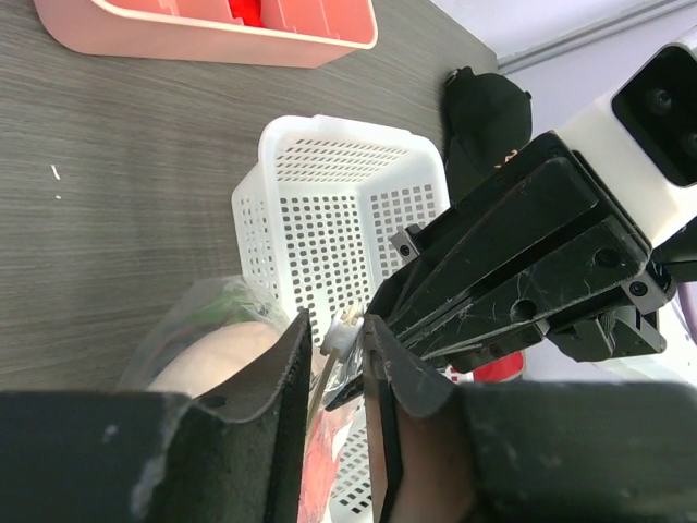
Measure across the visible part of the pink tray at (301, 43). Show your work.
True size ≈ 29.7 cm
Edges: (50, 33), (377, 33)
Size in the image = 377 − 50 = 327 px
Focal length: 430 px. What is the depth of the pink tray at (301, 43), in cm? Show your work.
Depth = focal length × true size / size in the image = 430 × 29.7 / 327 = 39.1 cm
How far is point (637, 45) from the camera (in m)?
0.81
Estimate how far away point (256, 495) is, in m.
0.05
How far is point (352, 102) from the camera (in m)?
0.56
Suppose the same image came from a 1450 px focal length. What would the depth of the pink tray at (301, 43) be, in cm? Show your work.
Depth = focal length × true size / size in the image = 1450 × 29.7 / 327 = 131.7 cm
